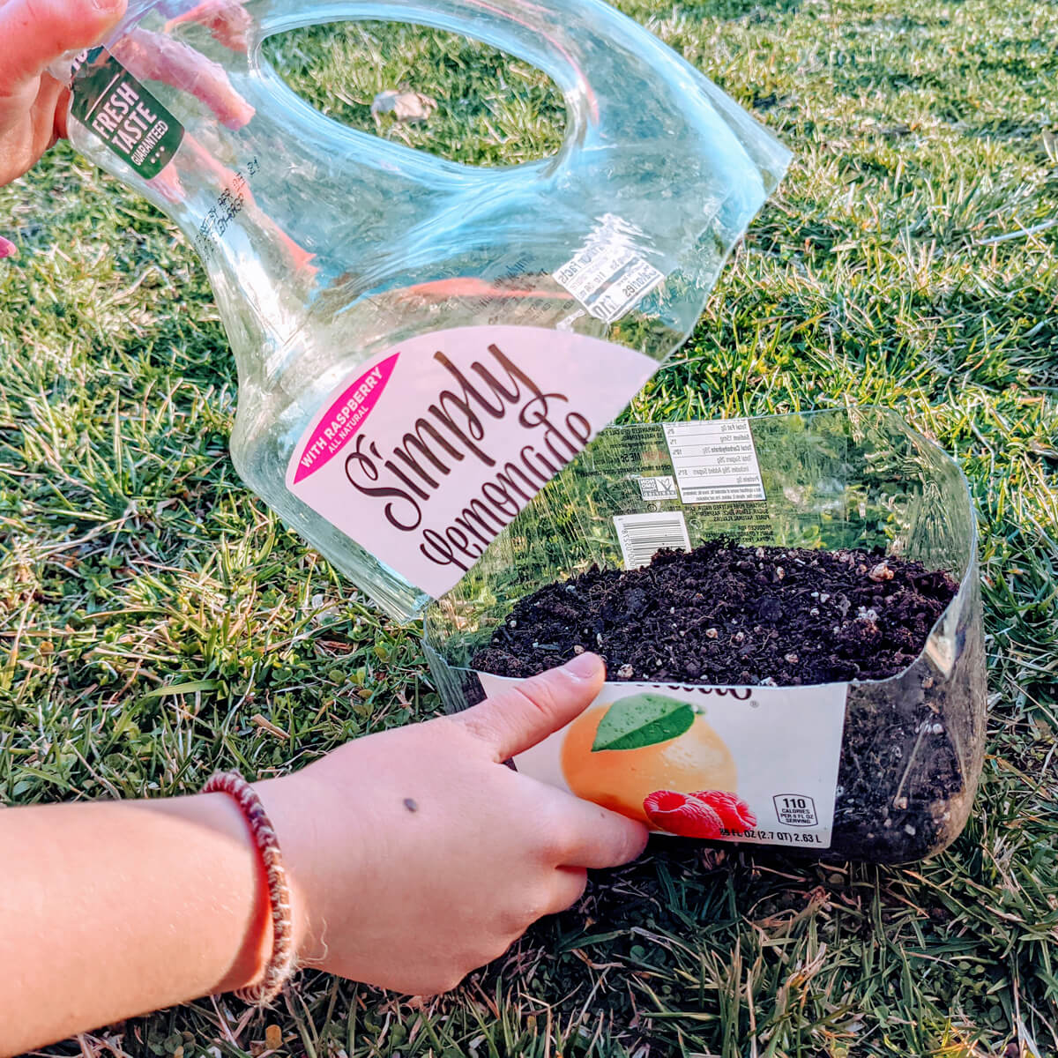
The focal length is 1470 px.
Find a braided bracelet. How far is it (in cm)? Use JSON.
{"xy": [274, 885], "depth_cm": 39.3}
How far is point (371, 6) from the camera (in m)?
0.420
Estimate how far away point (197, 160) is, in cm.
43.0
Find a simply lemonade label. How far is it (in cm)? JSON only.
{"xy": [455, 438], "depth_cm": 40.7}
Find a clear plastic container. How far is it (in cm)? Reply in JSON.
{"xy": [798, 510], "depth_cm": 53.0}
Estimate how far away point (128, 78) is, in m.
0.416
